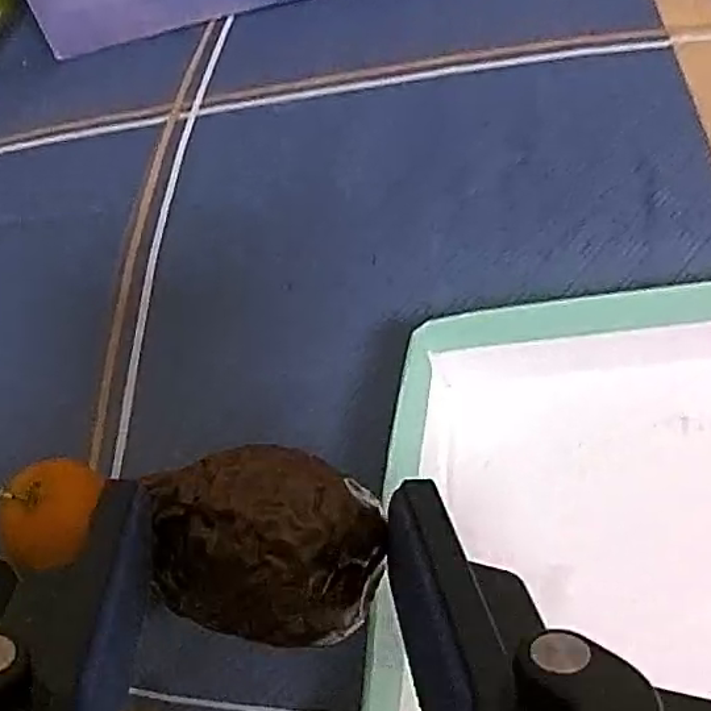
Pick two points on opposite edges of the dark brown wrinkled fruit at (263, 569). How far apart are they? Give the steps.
True size ≈ 3.1 cm
Endpoints: (263, 445), (263, 643)
Size in the image = 643 − 445 = 198 px
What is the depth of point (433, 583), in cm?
9.2
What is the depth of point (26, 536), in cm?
21.5
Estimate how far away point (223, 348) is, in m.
0.256
